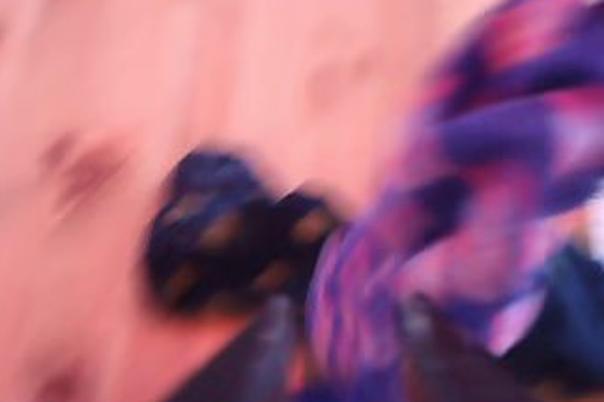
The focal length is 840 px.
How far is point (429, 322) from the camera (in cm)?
12.0
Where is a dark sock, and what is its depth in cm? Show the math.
Location: (230, 223)
Edge pixels: (201, 311), (263, 185)
Apparent size = √((263 - 201)² + (311 - 185)²) = 140 px
Actual size ≈ 7.6 cm
Depth = focal length · actual size / apparent size = 840 · 7.6 / 140 = 45.6 cm
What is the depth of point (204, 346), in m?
0.462
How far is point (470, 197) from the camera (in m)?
0.156
